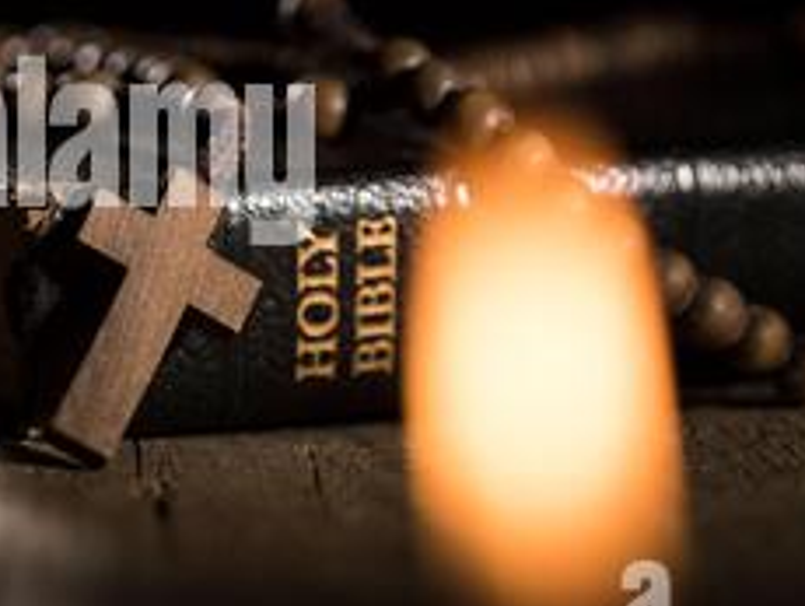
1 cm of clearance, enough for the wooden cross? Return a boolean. False
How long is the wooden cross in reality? 4.2 cm.
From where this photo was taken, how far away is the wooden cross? 53.7 cm.
